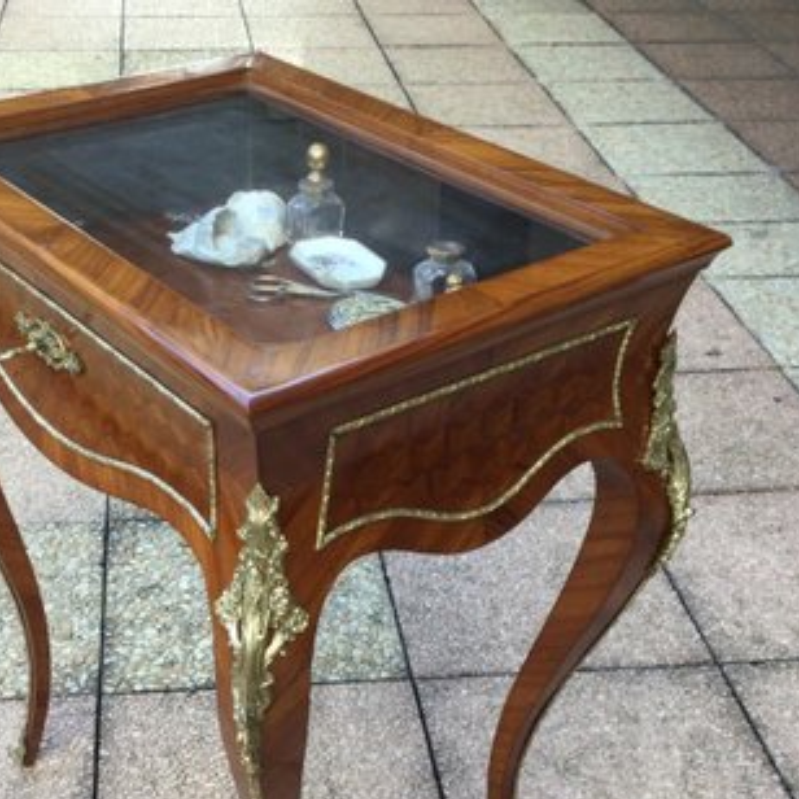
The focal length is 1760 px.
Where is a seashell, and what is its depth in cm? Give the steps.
Location: (234, 232)
Edge pixels: (175, 250), (284, 214)
Apparent size = √((284 − 175)² + (250 − 214)²) = 115 px
Physical size ≈ 10.6 cm
Depth = focal length × physical size / apparent size = 1760 × 10.6 / 115 = 162.2 cm
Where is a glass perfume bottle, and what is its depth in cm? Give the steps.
Location: (315, 201)
Edge pixels: (304, 239), (320, 143)
Apparent size = √((320 − 304)² + (239 − 143)²) = 97 px
Physical size ≈ 9.2 cm
Depth = focal length × physical size / apparent size = 1760 × 9.2 / 97 = 166.9 cm
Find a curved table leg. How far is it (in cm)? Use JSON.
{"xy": [268, 735], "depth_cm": 150.4}
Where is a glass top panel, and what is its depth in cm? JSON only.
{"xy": [255, 156], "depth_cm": 176.4}
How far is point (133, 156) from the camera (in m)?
1.750
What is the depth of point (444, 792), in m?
2.147
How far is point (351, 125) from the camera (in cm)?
174.6
